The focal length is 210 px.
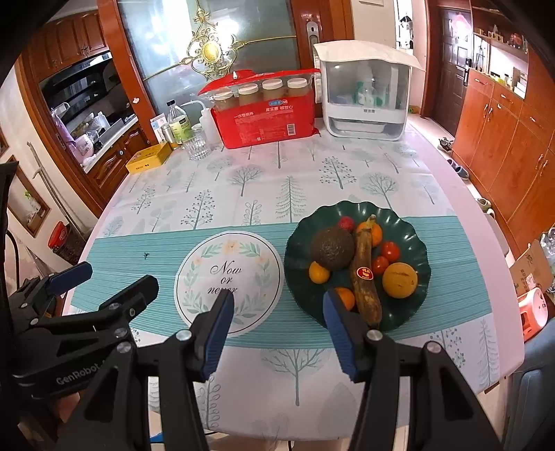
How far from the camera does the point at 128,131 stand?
4.405ft

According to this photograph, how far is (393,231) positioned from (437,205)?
0.169m

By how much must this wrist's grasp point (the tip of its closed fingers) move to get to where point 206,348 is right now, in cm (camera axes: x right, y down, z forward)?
(-3.1, 0.9, -5.4)

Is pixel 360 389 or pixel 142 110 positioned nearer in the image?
pixel 360 389

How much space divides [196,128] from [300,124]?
1.225 feet

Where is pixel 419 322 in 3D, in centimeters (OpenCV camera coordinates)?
(21.6, 12.8, 25.4)

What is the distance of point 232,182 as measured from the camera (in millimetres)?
507

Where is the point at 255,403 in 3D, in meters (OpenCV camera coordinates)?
(-0.031, 0.227, 0.227)

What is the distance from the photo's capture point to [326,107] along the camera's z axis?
497 millimetres

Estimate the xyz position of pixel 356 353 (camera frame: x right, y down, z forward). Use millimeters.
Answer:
(32, 47, 73)

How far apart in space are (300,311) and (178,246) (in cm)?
28.2

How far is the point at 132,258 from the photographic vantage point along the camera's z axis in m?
0.413

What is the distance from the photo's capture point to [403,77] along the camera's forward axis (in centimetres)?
36.8

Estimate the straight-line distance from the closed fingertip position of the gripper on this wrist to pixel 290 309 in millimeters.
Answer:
191

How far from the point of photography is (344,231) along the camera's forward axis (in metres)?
0.286

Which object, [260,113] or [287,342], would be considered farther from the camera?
[260,113]

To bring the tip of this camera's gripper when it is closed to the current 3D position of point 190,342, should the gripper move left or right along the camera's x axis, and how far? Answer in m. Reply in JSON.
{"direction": "left", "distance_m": 0.038}

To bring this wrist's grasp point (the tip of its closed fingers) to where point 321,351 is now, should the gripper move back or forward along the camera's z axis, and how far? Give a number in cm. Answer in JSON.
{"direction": "forward", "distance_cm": 13.2}

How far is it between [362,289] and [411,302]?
0.280 ft

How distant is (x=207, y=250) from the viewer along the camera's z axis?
0.394 metres

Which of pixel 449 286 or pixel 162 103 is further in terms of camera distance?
pixel 162 103

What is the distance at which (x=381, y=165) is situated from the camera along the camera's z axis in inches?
18.59

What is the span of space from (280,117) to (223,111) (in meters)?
0.162

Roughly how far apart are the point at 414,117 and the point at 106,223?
3358 millimetres

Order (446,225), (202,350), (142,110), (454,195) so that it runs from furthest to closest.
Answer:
(142,110), (454,195), (446,225), (202,350)

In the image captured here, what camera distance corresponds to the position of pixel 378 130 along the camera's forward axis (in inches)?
20.95

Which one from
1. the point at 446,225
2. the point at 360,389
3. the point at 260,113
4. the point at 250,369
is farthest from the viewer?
the point at 260,113
